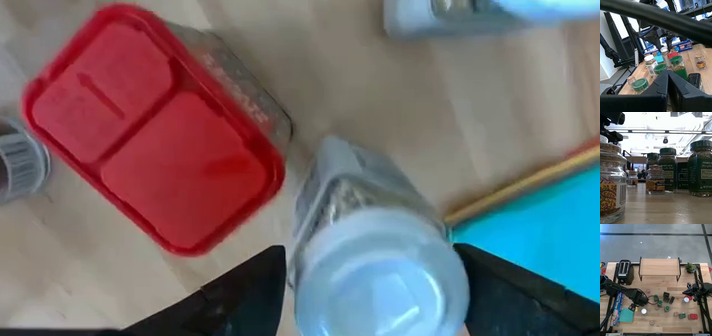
> How much does the wrist need to advance for the fingertips to be even with the teal cloth @ (598, 238)? Use inches. Round it.
3 inches
> If I want the fingers aimed exactly at the red tin @ (152, 126), how do I shift them without going forward? Use inches. Round it.
Left 2 inches; up 2 inches
> to reach the teal cloth @ (598, 238) do the jaws go right? (yes/no)
Yes
> Estimate the distance from the camera to the red tin @ (152, 126). Use inches. Round it.
4 inches
